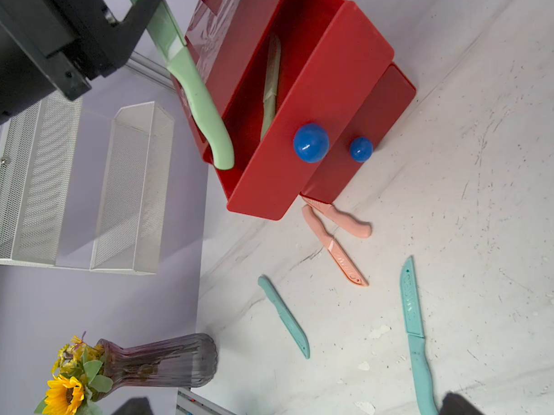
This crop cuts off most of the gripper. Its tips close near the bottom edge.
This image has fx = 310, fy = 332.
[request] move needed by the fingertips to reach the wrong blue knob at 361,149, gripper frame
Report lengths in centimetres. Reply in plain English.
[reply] Should be 9.0 cm to the right, 0.7 cm up and 34.4 cm forward.
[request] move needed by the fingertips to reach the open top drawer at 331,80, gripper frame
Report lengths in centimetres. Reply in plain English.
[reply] Should be 3.1 cm to the right, 8.4 cm up and 21.4 cm forward.
